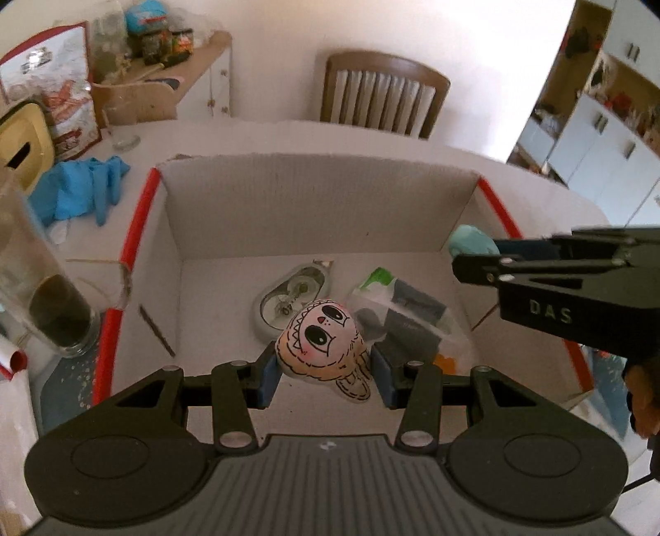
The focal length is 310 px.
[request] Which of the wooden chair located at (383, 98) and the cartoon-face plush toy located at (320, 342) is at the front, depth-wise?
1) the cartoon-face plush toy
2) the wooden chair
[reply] 1) the cartoon-face plush toy
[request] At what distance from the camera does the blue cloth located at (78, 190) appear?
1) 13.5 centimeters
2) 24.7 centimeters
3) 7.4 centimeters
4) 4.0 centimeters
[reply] 2) 24.7 centimeters
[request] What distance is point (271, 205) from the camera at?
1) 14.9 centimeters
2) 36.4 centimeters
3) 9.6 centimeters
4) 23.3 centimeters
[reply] 4) 23.3 centimeters
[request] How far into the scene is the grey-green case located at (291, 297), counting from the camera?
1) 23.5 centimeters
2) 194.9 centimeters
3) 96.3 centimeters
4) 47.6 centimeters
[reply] 1) 23.5 centimeters
